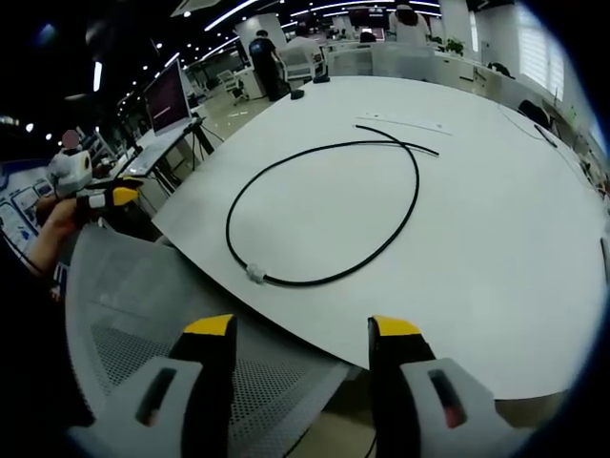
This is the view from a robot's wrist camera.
### Relative to the camera, is the gland at (254, 273) farther off than the point at (413, 152)?
A. Yes
B. No
B

### please estimate depth for the point at (375, 292)
A. 53.1 cm
B. 24.5 cm
B

### how much behind the point at (474, 246) is the point at (257, 103)
A. 301.2 cm
B. 93.5 cm
C. 52.1 cm
D. 167.8 cm
A

### Which is further into the scene, the point at (213, 197) or the point at (474, 188)?
A. the point at (213, 197)
B. the point at (474, 188)
A

### What's the distance to the point at (225, 82) from the camera position?
A. 338.9 cm
B. 154.1 cm
C. 745.4 cm
A

### Compute the norm of the vector from the point at (474, 246) to the gland at (254, 273).
A. 20.2 cm
B. 34.8 cm
B

### What's the as-the-crow-flies distance from the point at (375, 292) to the point at (225, 82)?
A. 504.9 cm
B. 1096.8 cm
A

